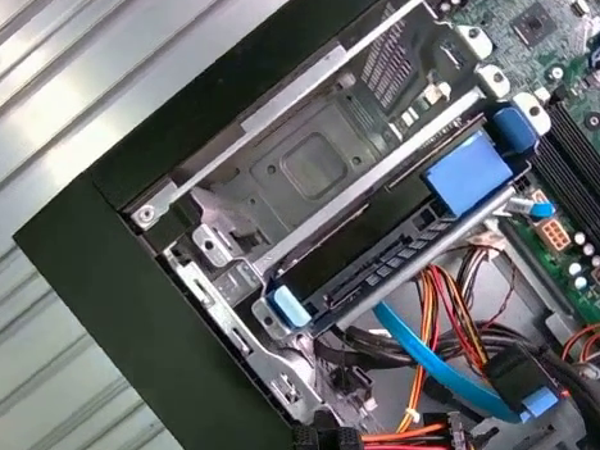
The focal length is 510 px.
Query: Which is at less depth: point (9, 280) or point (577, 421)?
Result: Point (577, 421)
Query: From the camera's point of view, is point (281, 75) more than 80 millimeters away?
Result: Yep
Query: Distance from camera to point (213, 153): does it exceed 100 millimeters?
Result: Yep
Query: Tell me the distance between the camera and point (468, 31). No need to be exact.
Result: Around 189 millimeters
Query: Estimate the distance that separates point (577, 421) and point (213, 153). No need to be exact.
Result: Around 256 millimeters
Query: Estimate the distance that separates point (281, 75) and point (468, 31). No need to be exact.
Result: Around 72 millimeters
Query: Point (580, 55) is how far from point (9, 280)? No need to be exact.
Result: Around 412 millimeters
